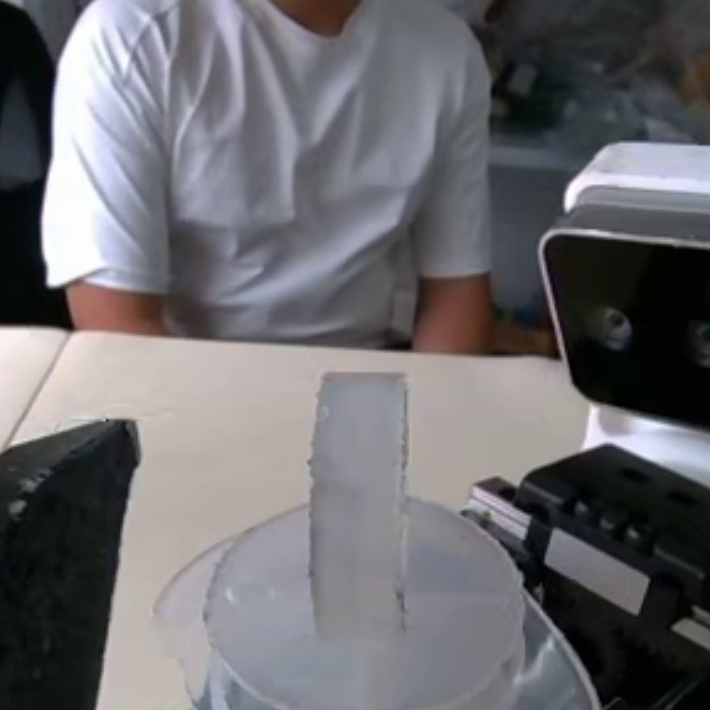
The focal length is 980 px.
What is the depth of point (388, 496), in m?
0.106
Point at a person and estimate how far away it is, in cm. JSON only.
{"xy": [272, 136], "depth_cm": 89.0}
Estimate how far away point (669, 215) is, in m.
0.157
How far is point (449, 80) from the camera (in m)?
0.917
